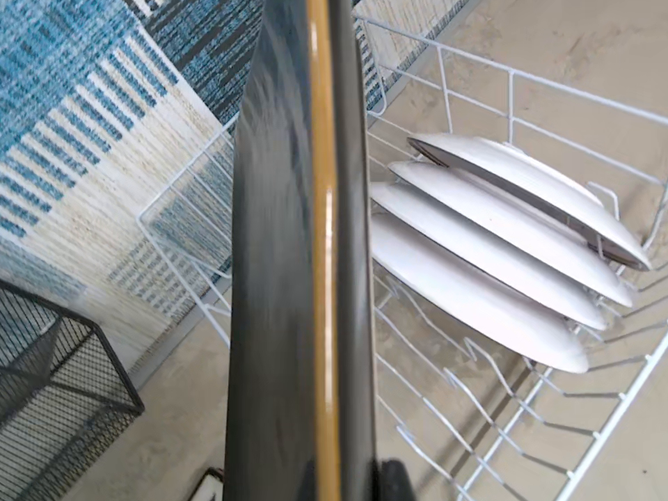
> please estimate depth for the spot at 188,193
I'd say 53.3cm.
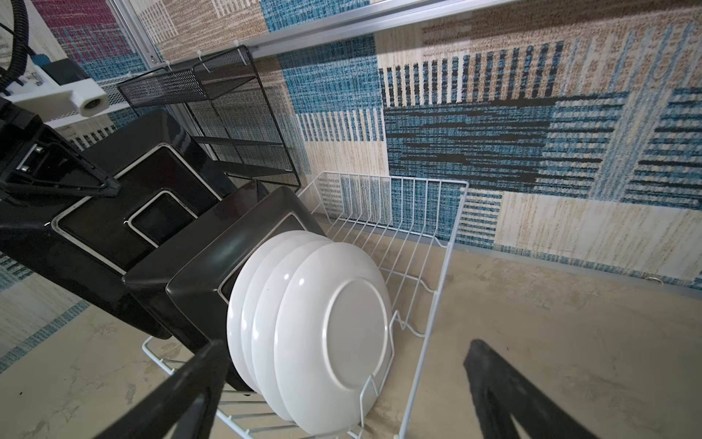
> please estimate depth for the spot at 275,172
I'd say 62.7cm.
